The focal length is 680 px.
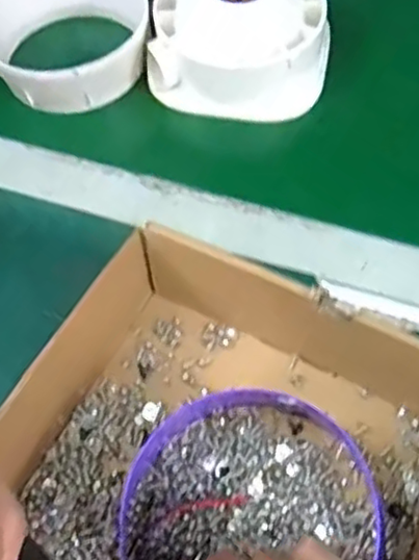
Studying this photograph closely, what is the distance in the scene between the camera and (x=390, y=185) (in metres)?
0.743

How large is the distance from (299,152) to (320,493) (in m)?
0.484

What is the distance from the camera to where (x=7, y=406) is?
32.3cm

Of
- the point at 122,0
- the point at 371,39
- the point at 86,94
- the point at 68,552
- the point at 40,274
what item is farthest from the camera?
the point at 371,39

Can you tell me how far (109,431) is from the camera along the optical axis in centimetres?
37.9

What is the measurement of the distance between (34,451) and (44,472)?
0.044 feet

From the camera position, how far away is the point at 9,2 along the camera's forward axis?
52.2 cm

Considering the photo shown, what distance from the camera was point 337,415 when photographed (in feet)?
1.229

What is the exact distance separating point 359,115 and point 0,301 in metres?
0.469

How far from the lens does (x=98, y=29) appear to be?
57.8 centimetres

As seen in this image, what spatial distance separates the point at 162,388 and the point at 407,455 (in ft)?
0.449

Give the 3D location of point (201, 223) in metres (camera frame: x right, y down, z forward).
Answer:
(-0.005, -0.038, 0.448)

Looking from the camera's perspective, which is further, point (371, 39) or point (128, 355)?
point (371, 39)

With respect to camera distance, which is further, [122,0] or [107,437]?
[122,0]

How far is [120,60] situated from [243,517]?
12.49 inches

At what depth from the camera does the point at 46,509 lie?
0.359 meters

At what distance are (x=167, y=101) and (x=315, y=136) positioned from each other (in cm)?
29.1

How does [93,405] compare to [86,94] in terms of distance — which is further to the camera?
[86,94]

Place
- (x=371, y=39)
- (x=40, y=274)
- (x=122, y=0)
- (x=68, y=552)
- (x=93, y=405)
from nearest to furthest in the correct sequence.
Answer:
(x=68, y=552) < (x=93, y=405) < (x=40, y=274) < (x=122, y=0) < (x=371, y=39)

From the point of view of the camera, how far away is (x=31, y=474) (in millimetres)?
369

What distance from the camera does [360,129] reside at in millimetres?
739

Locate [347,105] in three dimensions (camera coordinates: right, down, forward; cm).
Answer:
(15.4, -19.4, 73.8)

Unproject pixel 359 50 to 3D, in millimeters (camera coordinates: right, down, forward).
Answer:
(164, -251, 720)
